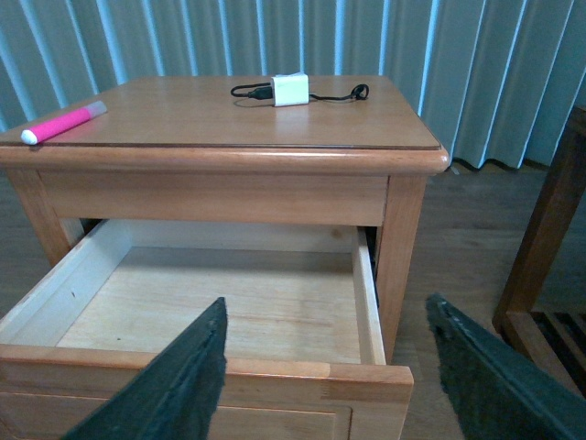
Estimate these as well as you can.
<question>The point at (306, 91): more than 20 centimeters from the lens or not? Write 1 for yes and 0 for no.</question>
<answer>1</answer>
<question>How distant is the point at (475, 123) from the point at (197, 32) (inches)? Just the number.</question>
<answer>41.9</answer>
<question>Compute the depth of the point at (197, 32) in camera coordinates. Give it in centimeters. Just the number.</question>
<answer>121.4</answer>
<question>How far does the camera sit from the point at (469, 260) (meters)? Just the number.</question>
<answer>0.976</answer>
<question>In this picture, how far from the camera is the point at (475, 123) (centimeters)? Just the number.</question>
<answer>138.3</answer>
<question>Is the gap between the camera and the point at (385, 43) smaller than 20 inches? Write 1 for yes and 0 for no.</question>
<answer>0</answer>
